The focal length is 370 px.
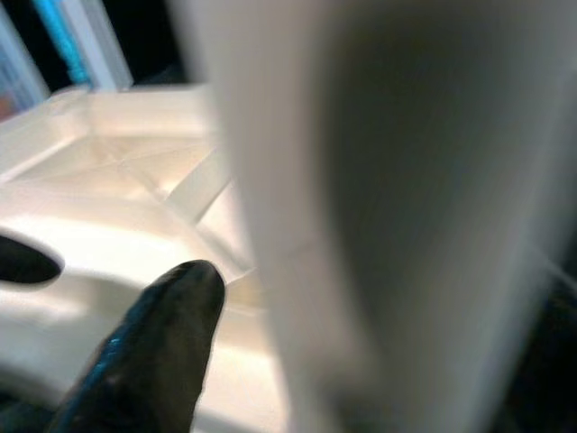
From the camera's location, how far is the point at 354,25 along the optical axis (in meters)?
0.131

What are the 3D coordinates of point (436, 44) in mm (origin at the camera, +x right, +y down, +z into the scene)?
(48, -54, 118)

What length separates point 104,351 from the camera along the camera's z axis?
0.265 ft

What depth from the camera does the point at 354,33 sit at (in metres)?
0.129

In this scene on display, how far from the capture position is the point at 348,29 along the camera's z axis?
131 millimetres

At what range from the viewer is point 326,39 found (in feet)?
0.434

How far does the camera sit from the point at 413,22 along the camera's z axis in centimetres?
12.3

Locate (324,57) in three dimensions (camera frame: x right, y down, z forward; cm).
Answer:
(1.3, -5.6, 13.2)

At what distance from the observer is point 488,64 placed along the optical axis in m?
0.125

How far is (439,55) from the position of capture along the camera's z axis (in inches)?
4.63

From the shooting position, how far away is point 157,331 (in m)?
0.067
